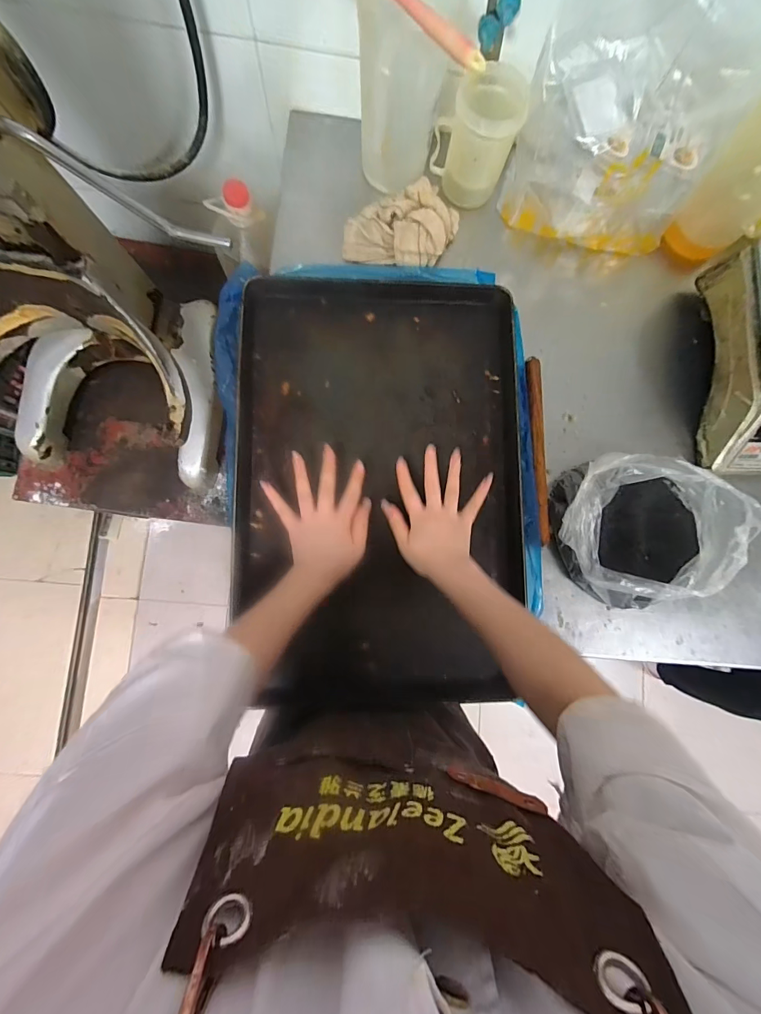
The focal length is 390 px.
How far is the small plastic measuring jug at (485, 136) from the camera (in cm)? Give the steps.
Edges: (507, 65), (448, 201)
Physical size ≈ 22.3 cm
Apparent size = √((507 − 448)² + (201 − 65)²) = 148 px
Depth = focal length × physical size ÷ apparent size = 390 × 22.3 ÷ 148 = 58.8 cm
